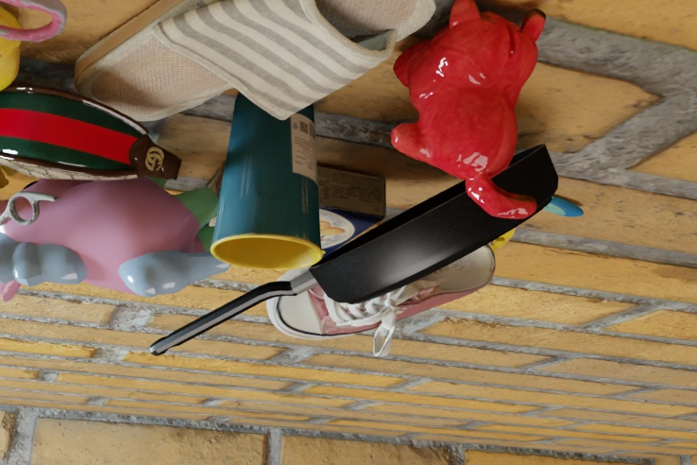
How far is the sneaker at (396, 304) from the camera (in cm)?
87.3
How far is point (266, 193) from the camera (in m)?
0.586
